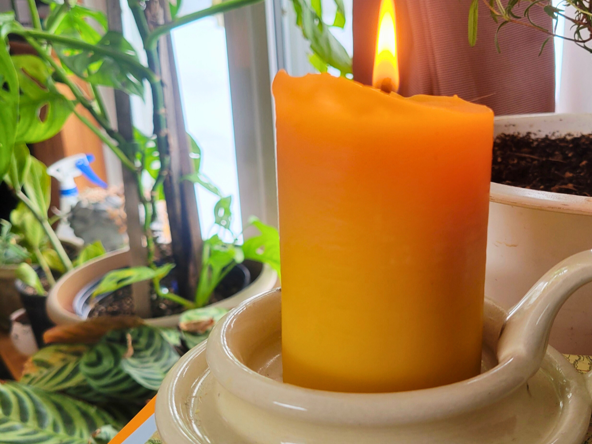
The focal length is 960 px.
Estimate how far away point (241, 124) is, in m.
0.918
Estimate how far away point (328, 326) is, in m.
0.342
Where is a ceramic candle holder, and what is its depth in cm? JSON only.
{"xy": [396, 427], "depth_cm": 32.7}
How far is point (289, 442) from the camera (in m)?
0.332
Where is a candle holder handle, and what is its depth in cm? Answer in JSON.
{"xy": [559, 289], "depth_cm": 34.8}
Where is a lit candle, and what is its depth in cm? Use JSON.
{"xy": [380, 231], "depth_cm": 33.1}
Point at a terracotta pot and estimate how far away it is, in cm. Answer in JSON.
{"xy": [121, 261], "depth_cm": 82.1}
